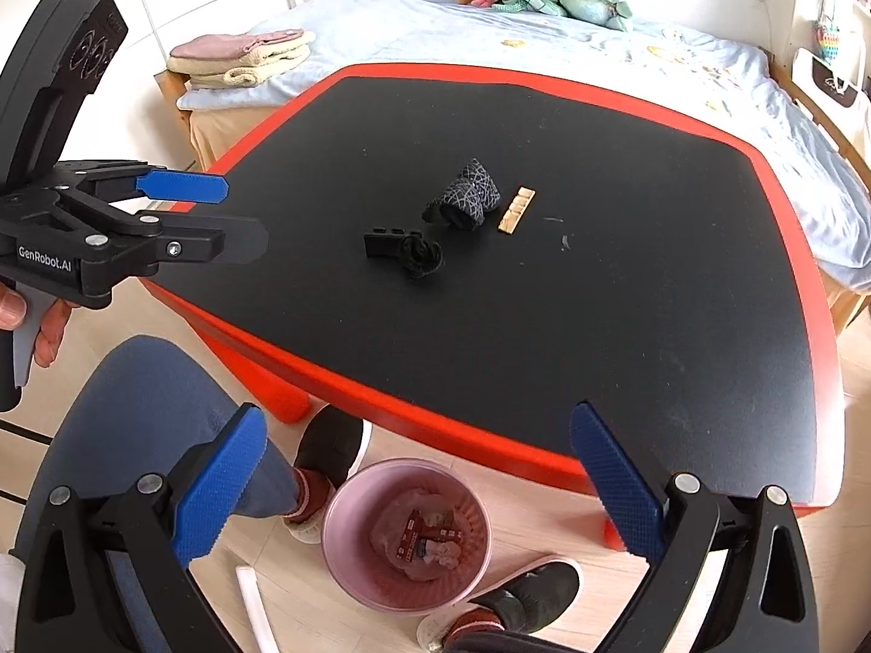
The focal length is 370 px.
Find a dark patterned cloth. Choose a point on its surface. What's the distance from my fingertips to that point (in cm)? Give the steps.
Where the fingertips would meet: pixel (418, 405), depth ≈ 12.9 cm
Dark patterned cloth: pixel (471, 195), depth ≈ 26.4 cm
Ahead = object depth - fingertip depth = 26.4 - 12.9 = 13.5 cm
Right of the fingertips ≈ 4.0 cm
Down from the fingertips ≈ -11.5 cm
Total distance = sqrt(ahead^2 + right^2 + down^2) = sqrt(13.5^2 + 4.0^2 + (-11.5)^2) = 18.2 cm
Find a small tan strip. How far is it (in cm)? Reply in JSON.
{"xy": [524, 195], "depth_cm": 29.8}
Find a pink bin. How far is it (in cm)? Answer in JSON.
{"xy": [363, 572], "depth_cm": 41.6}
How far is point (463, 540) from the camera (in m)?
0.509
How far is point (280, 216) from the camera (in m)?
0.329
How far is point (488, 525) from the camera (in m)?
0.370
